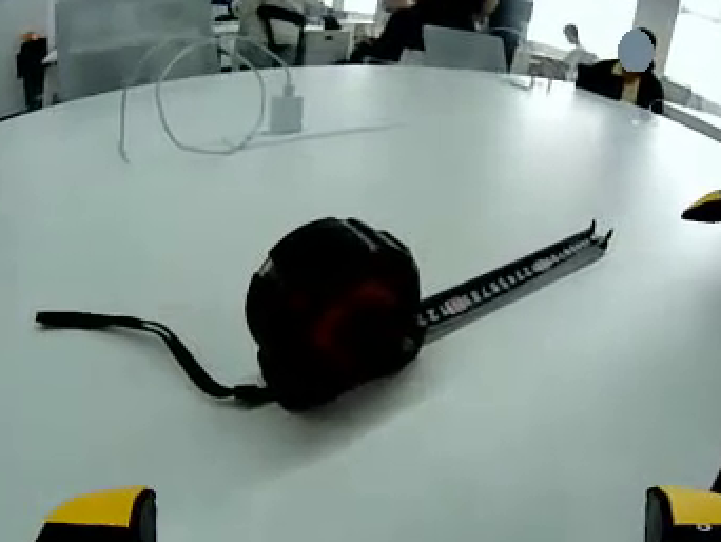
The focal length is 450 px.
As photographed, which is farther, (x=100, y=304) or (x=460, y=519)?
(x=100, y=304)

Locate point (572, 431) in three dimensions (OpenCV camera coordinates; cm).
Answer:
(11.8, 9.1, 22.0)

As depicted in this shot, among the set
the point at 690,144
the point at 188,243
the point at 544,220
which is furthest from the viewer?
the point at 690,144

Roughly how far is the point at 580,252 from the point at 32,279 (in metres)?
0.48

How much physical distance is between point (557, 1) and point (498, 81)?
5.05 meters

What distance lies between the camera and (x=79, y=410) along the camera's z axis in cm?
20.5

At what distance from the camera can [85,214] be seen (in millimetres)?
393

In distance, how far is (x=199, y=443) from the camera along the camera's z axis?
0.20m

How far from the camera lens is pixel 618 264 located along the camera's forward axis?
385mm

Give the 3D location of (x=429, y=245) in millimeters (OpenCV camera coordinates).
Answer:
(58, -22, 380)

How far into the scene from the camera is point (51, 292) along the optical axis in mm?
290

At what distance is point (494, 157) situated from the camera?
0.62 m

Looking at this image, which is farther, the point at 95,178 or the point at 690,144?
the point at 690,144

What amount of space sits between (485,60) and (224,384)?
5.698ft

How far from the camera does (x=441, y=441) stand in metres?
0.22

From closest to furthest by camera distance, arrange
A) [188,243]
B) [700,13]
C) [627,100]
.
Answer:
[188,243] < [627,100] < [700,13]

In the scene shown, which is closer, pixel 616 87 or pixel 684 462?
pixel 684 462

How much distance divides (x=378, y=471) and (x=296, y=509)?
0.04 meters

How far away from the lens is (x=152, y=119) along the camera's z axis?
68.7 centimetres

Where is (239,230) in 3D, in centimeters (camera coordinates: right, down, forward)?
(-10.6, -3.5, 37.7)

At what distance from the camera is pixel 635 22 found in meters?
4.14

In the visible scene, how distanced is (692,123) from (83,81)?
294.4 centimetres

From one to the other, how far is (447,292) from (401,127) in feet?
1.56
